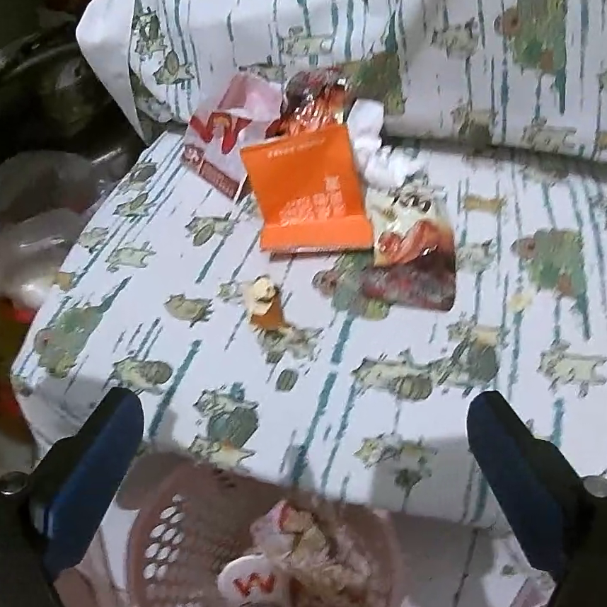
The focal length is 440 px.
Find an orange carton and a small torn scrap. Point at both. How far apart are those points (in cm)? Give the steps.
Orange carton: at (310, 197), depth ≈ 36.7 cm
Small torn scrap: at (268, 307), depth ≈ 32.1 cm
Offset in the image plane ≈ 9.5 cm
Depth offset = 36.7 - 32.1 = 4.6 cm
Distance = sqrt(offset in the image plane^2 + depth offset^2) = sqrt(9.5^2 + 4.6^2) = 10.6 cm
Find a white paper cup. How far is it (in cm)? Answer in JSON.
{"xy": [257, 600], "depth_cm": 34.9}
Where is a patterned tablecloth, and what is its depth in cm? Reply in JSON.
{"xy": [577, 414], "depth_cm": 22.8}
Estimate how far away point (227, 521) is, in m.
0.423
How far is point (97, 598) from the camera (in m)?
0.420
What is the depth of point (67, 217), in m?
0.532
